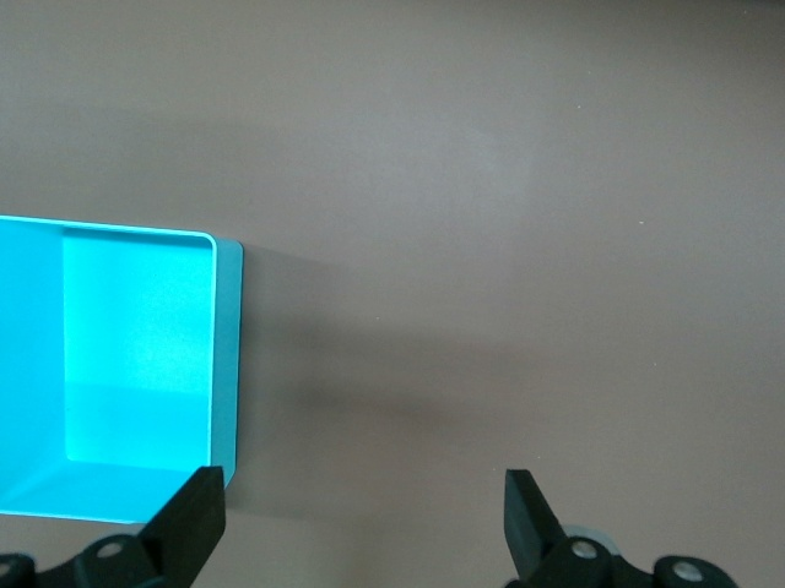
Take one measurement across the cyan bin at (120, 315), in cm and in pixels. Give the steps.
Physical span ≈ 33.4 cm
Opposite edges: (111, 521), (121, 227)
Apparent span = √((121 - 111)² + (521 - 227)²) = 294 px
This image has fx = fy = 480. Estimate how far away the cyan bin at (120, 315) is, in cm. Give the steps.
Depth = focal length · physical span / apparent span = 480 · 33.4 / 294 = 54.5 cm
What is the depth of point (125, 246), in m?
0.572
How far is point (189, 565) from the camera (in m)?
0.126
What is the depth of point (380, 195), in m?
0.561
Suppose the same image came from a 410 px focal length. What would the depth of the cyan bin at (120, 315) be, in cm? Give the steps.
Depth = focal length · physical span / apparent span = 410 · 33.4 / 294 = 46.6 cm
